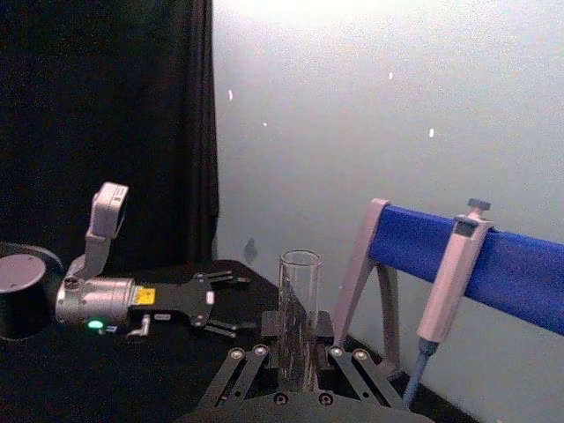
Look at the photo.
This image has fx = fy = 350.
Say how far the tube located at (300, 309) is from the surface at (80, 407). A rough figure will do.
0.42 m

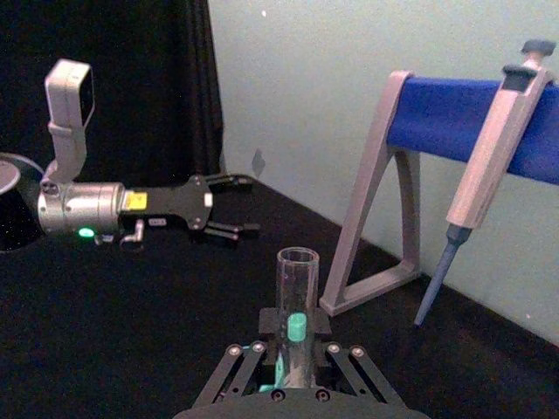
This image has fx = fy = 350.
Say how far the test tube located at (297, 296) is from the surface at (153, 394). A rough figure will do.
0.25 m

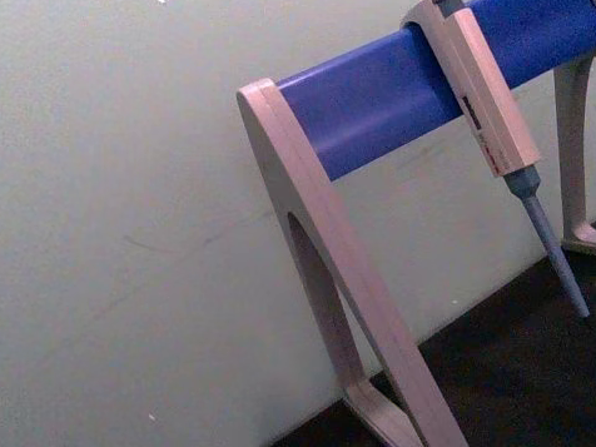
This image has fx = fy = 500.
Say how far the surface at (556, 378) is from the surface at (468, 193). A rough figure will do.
0.19 m

